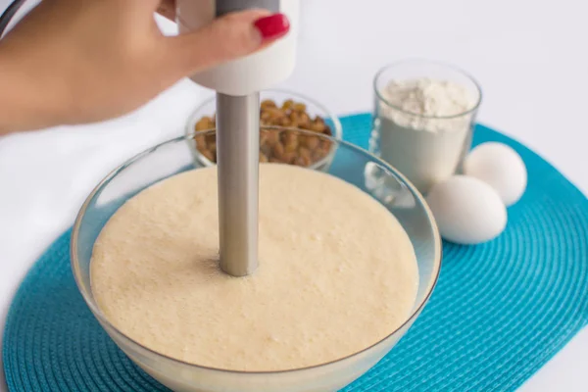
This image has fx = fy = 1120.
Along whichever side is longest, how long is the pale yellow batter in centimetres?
20.2 centimetres
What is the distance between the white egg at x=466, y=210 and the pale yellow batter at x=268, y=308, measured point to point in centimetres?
22.8 centimetres
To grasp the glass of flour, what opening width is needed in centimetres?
8.1 centimetres
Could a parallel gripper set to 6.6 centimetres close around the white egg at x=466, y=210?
yes
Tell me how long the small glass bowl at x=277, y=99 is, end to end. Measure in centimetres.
12.8 centimetres
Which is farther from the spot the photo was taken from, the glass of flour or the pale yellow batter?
the glass of flour
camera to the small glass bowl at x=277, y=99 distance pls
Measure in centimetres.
97.5 centimetres
